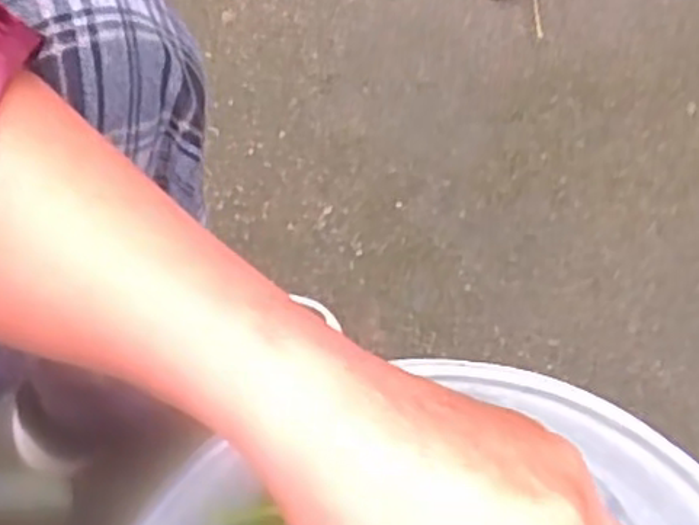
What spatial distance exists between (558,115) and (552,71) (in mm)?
43

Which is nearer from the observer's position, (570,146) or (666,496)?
(666,496)

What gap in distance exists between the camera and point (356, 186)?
76.4 cm

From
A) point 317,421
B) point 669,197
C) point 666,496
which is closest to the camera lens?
point 317,421

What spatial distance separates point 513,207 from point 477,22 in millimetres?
186

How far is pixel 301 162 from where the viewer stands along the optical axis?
770 mm

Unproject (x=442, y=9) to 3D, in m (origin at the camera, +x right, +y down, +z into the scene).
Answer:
(0.087, -0.237, 0.826)

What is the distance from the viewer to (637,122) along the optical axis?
76.8cm

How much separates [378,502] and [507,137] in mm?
596

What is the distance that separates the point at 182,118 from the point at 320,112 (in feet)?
1.558

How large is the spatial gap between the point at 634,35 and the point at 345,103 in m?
0.270

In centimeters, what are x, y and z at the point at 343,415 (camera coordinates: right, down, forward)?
(-0.2, 3.9, 22.8)

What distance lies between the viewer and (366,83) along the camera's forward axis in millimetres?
798

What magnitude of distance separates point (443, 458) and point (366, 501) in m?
0.022

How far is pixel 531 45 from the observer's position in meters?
0.799

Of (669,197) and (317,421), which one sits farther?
(669,197)

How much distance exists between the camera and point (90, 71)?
0.948ft

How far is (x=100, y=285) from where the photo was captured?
231mm

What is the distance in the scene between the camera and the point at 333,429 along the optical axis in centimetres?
22.6

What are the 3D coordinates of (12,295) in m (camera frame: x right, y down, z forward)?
(-0.090, 0.009, 0.234)

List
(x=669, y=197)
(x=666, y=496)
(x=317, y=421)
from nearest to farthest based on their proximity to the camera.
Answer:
(x=317, y=421) → (x=666, y=496) → (x=669, y=197)

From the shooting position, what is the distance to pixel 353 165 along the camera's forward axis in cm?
77.0

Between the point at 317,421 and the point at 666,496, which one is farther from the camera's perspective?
the point at 666,496
